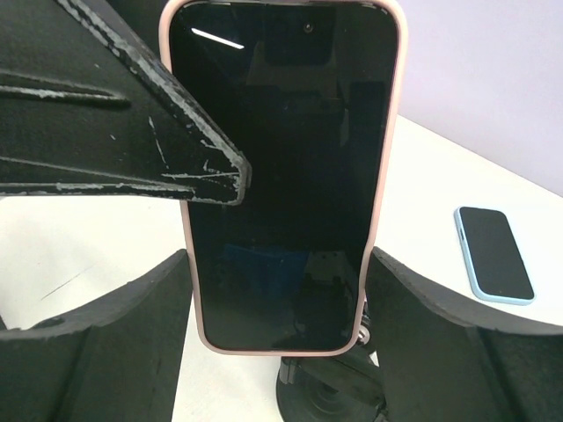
- d_depth(point (427, 134), point (294, 60)): 53.5 centimeters.
- d_depth(point (329, 173), point (63, 333)): 5.9 centimeters.
- d_depth(point (508, 126), point (324, 172)): 42.6 centimeters.
- range to point (281, 45): 10.4 centimeters.
